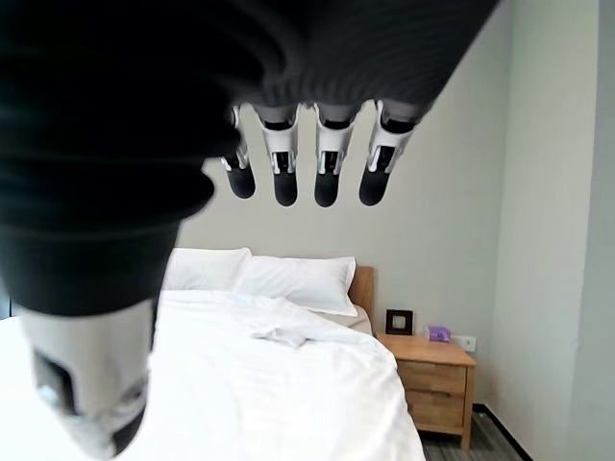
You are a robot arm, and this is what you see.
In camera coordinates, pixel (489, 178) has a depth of 1.371 meters.
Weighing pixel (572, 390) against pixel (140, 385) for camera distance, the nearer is pixel (140, 385).
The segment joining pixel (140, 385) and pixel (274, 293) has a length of 1.221 meters.
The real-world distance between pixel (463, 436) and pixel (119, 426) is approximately 1.526 meters.
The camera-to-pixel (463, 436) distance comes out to 1.214 meters.
